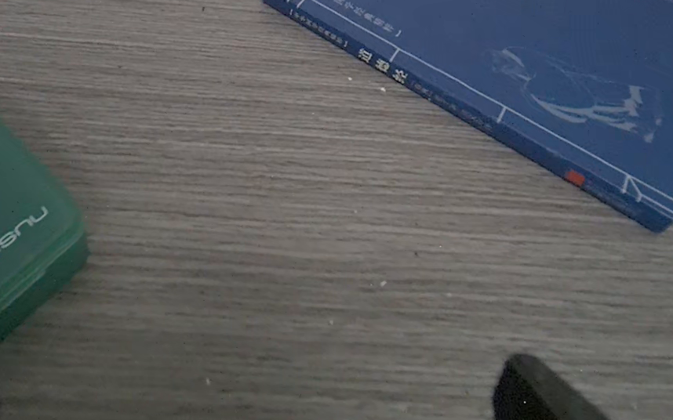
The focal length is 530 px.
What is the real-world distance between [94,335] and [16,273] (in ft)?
0.104

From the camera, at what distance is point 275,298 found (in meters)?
0.181

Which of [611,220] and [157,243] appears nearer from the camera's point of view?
[157,243]

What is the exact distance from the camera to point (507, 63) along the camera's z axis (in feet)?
0.801

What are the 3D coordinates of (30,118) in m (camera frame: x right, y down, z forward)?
(-0.119, -0.032, 0.186)

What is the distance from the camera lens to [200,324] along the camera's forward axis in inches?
6.73

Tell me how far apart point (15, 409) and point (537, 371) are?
5.21 inches

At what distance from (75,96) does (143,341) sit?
9.7 cm

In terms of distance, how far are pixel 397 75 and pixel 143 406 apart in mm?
157

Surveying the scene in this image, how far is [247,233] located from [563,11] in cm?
18.7

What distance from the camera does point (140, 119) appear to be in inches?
7.81

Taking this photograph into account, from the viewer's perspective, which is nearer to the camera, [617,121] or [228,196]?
[228,196]

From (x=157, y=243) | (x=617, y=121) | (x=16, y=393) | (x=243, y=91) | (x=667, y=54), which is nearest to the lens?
(x=16, y=393)

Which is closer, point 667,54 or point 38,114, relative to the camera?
point 38,114

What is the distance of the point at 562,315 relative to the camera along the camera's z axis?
205 mm

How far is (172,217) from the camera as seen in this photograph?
0.602ft

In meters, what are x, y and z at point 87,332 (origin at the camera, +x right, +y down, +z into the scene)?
(-0.076, 0.035, 0.160)

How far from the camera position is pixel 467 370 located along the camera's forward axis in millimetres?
187

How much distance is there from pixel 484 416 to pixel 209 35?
0.553 feet

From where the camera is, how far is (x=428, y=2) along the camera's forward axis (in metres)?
0.252

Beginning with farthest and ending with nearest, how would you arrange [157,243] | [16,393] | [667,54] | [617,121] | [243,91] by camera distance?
[667,54], [617,121], [243,91], [157,243], [16,393]

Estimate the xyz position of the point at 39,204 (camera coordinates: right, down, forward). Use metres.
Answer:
(-0.088, -0.001, 0.147)

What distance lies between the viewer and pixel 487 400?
0.607 ft
